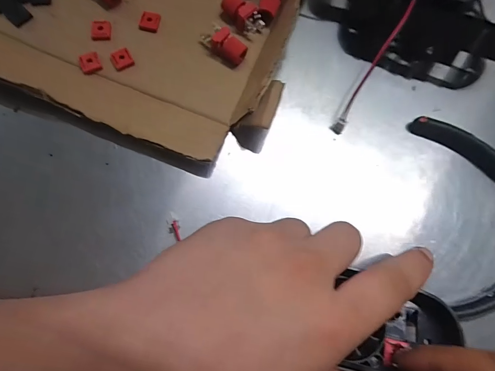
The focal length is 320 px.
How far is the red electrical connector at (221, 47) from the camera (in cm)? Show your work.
Edge pixels: (203, 35), (239, 65)
Physical span ≈ 3.2 cm
Apparent span = √((239 - 203)² + (65 - 35)²) = 47 px
Depth = focal length × physical span / apparent span = 320 × 3.2 / 47 = 21.8 cm
